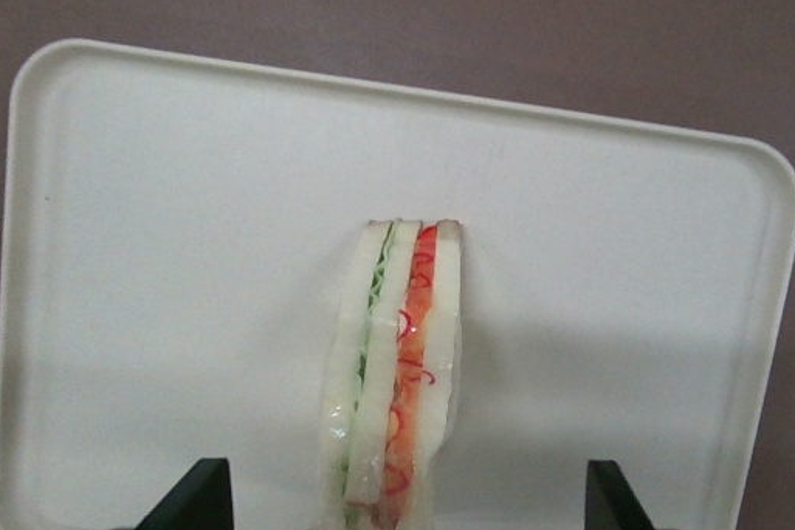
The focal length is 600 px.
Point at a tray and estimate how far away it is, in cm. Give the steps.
Pixel: (161, 239)
Endpoints: (1, 294), (761, 405)
Apparent span = sqrt((761 - 1)^2 + (405 - 294)^2) = 768 px
True span: about 37.9 cm
Depth = focal length * true span / apparent span = 600 * 37.9 / 768 = 29.6 cm
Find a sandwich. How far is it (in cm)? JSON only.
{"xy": [394, 378], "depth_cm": 23.3}
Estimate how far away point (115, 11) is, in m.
0.283
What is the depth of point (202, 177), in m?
0.290
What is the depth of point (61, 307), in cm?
29.8
